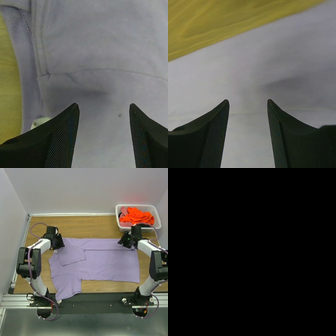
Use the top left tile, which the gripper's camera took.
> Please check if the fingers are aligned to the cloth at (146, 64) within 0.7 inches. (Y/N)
N
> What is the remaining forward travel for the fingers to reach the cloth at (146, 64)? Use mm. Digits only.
47
